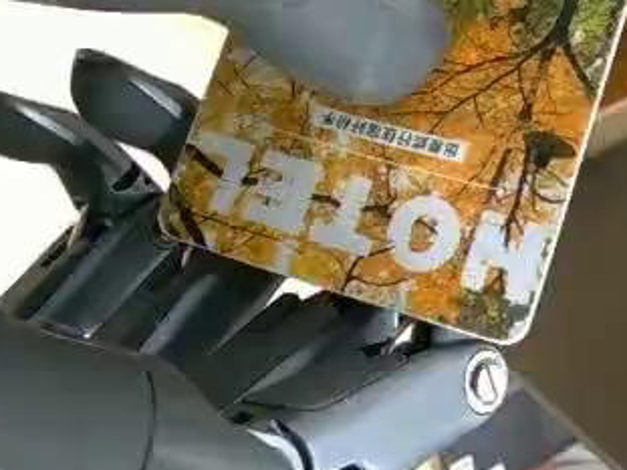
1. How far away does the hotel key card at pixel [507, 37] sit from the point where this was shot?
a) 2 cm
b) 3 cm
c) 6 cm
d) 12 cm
d
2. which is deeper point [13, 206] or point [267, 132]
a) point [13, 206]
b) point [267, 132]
a
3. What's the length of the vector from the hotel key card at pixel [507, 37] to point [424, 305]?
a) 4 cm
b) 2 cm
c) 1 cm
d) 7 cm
a
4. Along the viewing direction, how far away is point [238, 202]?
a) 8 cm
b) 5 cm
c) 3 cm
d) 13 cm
d
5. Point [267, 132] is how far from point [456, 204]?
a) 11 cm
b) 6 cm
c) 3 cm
c
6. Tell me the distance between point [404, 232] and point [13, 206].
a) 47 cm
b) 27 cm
b
